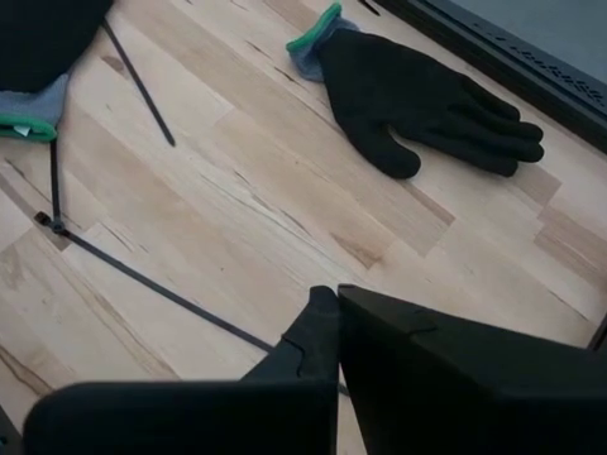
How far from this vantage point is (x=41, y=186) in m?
0.31

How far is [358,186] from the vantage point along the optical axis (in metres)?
0.33

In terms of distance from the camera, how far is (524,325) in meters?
0.29

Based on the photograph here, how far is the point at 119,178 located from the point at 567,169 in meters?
0.36

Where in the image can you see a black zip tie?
(144,282)

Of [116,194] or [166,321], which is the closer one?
[166,321]

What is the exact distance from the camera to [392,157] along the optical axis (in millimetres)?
329

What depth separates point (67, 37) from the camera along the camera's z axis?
348mm

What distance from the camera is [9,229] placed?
29.6 cm

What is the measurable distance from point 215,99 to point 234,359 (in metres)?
0.21

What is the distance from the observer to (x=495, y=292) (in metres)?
0.30

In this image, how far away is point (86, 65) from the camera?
1.168 ft

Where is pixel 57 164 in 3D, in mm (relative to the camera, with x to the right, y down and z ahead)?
(-193, -49, 317)

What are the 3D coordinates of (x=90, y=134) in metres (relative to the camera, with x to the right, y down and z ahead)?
(-0.174, -0.076, 0.330)

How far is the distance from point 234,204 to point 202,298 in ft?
0.25

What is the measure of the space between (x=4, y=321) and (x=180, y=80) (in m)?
0.23

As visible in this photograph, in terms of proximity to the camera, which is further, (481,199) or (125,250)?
(481,199)

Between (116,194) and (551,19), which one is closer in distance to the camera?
(116,194)
